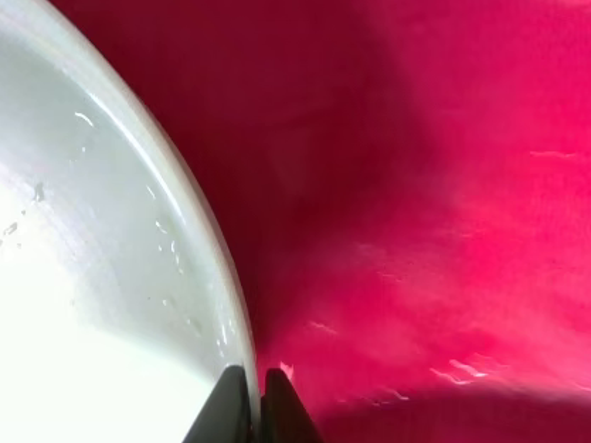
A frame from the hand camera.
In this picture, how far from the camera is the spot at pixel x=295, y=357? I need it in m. ~0.106 m
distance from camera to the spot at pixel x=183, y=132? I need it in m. ~0.097 m
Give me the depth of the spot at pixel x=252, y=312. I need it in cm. ~10.5 cm
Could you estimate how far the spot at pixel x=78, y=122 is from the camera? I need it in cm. ~9.9 cm
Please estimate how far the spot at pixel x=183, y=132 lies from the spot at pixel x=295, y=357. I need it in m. ~0.056 m
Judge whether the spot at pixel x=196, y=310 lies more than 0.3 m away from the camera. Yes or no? No
